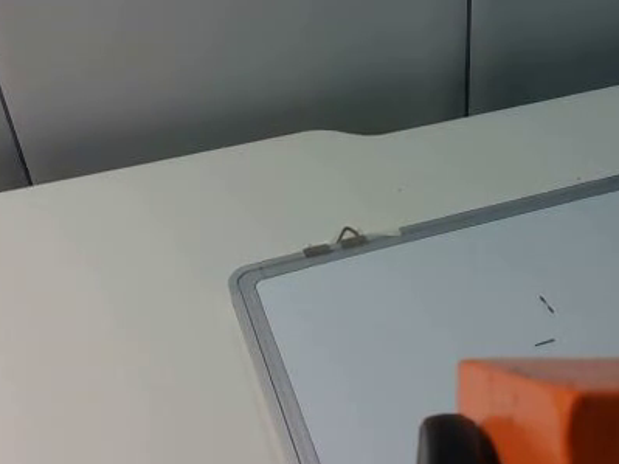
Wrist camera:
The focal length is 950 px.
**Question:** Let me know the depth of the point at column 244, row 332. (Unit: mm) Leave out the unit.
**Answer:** 606

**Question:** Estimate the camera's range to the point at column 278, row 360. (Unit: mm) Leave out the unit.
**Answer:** 582

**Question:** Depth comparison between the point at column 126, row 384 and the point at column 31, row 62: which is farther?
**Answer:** point at column 31, row 62

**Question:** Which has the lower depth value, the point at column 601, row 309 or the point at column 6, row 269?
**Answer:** point at column 601, row 309

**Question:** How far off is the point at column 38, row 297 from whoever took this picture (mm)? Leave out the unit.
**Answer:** 662

